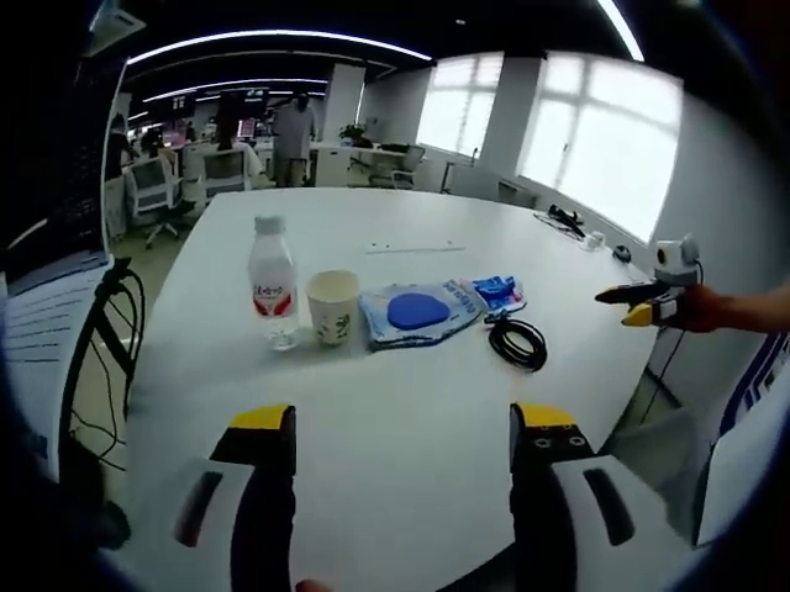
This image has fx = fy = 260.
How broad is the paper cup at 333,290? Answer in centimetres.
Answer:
5.6 centimetres
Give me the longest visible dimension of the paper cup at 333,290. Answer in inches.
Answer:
3.8 inches
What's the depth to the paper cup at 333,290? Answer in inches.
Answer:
12.2 inches
